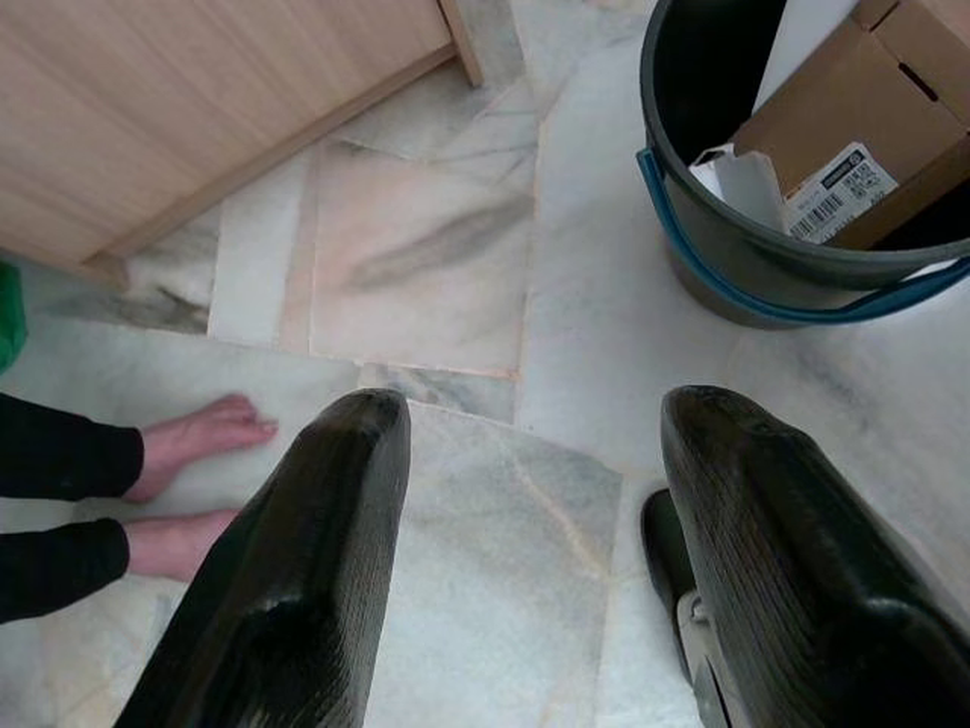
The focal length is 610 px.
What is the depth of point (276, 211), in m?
0.837
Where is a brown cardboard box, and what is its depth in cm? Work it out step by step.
Position in the image: (884, 87)
Edge pixels: (828, 41), (939, 196)
Size in pixels = sqrt((939 - 828)^2 + (196 - 41)^2) = 191 px
Real size ≈ 15.3 cm
Depth = focal length * real size / size in pixels = 610 * 15.3 / 191 = 48.9 cm
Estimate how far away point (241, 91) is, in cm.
64.2
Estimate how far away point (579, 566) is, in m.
0.630
